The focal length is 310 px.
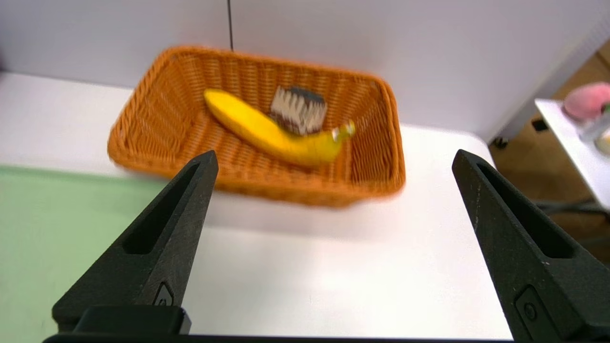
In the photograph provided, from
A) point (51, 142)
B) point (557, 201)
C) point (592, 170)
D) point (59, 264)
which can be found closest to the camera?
point (59, 264)

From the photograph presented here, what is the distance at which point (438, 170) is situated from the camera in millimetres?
449

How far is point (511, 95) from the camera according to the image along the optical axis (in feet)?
1.46

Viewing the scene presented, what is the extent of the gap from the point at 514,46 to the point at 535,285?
0.41 meters

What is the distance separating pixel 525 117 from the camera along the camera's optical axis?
58.92 inches

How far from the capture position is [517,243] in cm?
8.5

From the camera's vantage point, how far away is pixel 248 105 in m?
0.40

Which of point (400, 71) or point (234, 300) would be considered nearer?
point (234, 300)

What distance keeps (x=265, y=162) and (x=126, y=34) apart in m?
0.24

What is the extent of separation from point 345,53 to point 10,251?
0.42 metres

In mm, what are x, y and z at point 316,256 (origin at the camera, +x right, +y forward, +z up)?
(11, 343, -89)

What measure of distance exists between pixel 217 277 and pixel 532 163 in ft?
6.04

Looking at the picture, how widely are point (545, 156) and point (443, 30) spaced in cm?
168.9

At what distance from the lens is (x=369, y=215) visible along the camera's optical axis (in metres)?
0.39

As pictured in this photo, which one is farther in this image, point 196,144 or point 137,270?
point 196,144

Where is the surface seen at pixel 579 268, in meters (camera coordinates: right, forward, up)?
(0.066, 0.074, -0.022)

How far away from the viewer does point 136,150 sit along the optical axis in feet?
1.02

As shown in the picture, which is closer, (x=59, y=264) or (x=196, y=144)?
(x=59, y=264)

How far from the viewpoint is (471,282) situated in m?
0.35

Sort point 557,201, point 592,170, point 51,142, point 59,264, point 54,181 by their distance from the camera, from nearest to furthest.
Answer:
1. point 59,264
2. point 54,181
3. point 51,142
4. point 592,170
5. point 557,201

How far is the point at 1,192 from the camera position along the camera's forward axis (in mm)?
333

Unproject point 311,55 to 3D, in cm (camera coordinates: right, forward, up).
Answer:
(0.6, 40.3, 15.7)

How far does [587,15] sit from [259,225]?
0.45 m
